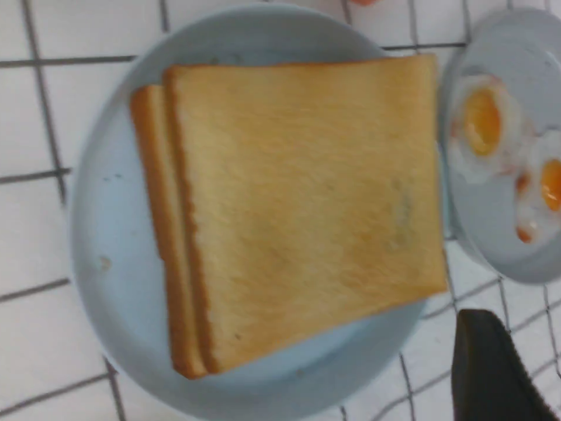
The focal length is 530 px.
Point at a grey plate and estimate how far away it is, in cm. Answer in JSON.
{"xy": [304, 379], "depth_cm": 25.1}
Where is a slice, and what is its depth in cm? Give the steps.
Location: (304, 138)
Endpoints: (299, 64), (312, 336)
Apparent span = √((312 - 299)² + (336 - 64)²) = 272 px
Real span ≈ 10.6 cm
Distance from the camera = focal length · real span / apparent span = 530 · 10.6 / 272 = 20.7 cm
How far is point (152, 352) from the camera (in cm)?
20.5
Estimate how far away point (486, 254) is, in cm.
34.0
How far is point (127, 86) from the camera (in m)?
0.190
